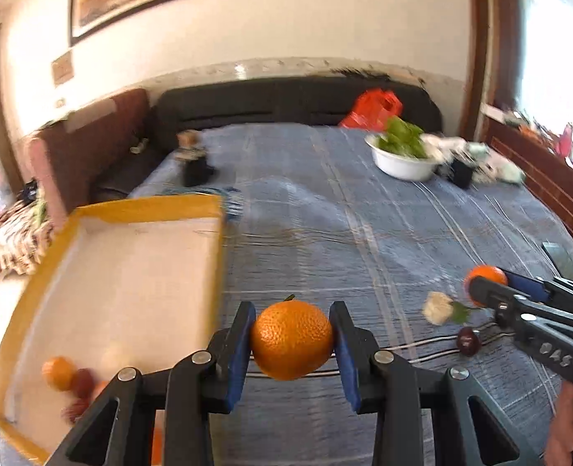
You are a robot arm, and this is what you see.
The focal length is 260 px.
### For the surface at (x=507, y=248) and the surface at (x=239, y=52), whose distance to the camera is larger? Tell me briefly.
The surface at (x=239, y=52) is the farther one.

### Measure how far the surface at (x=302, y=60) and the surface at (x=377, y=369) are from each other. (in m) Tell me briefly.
It's about 1.793 m.

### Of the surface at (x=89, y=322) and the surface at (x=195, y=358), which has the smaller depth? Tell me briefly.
Going with the surface at (x=195, y=358).

